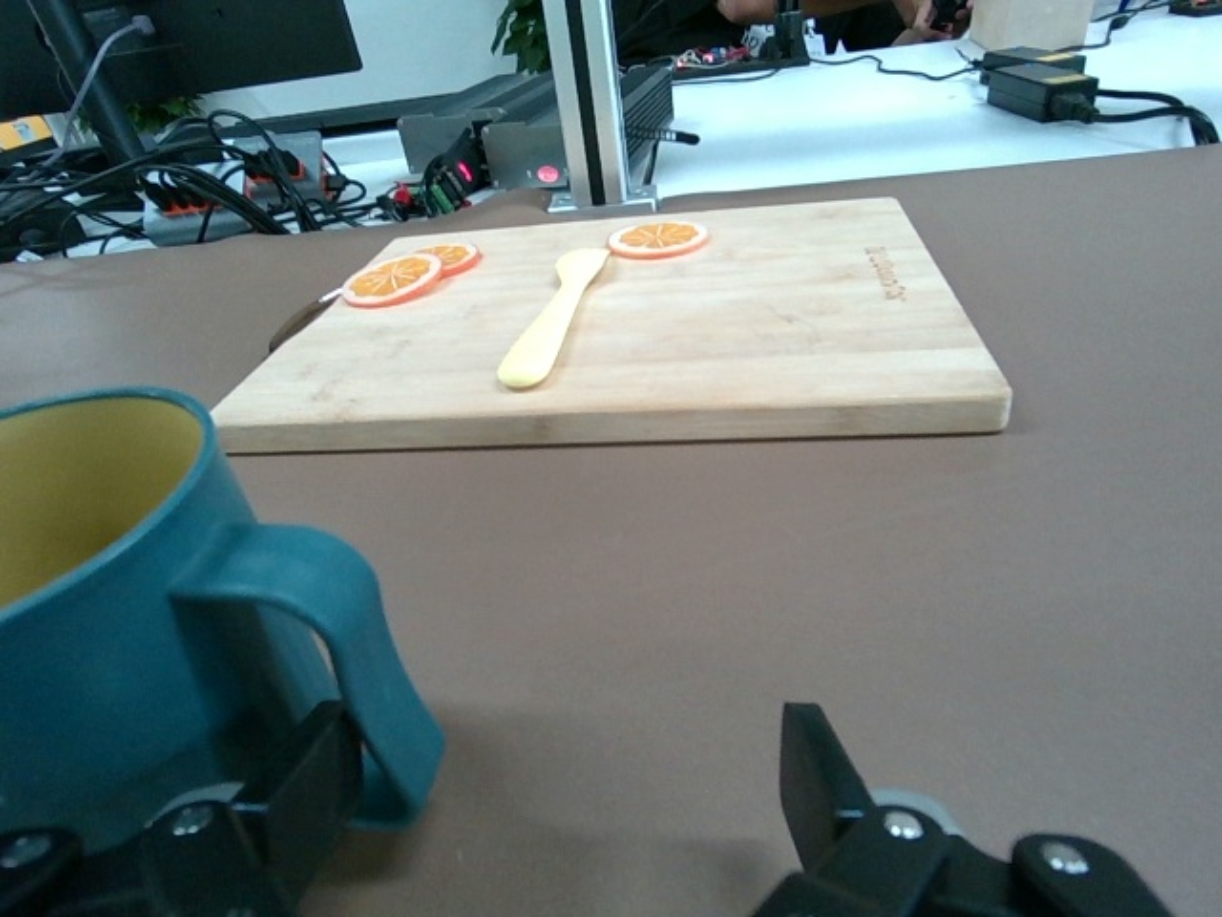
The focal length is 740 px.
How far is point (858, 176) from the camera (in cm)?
57.7
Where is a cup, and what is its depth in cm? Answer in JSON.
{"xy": [176, 629], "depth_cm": 11.8}
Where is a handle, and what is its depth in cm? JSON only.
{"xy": [298, 572], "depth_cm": 12.5}
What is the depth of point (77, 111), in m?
0.789
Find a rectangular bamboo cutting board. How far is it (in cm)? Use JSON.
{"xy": [812, 323], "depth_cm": 32.5}
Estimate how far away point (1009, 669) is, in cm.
18.8
